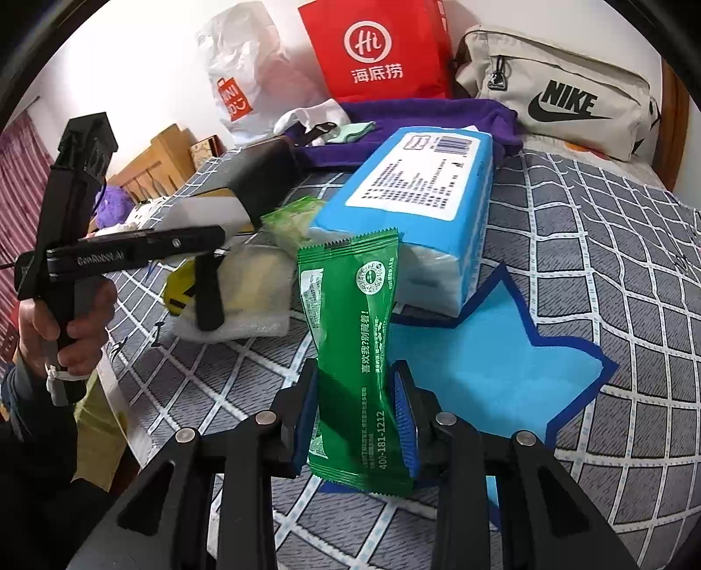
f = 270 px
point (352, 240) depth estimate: 119 millimetres
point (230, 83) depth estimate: 353 millimetres
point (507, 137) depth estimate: 216 millimetres
